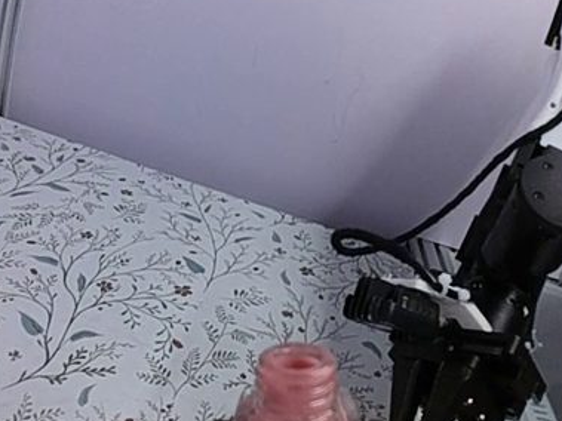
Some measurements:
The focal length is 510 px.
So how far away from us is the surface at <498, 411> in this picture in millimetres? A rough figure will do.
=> 286
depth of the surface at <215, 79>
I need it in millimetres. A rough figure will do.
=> 709
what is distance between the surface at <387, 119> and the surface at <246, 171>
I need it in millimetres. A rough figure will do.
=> 221
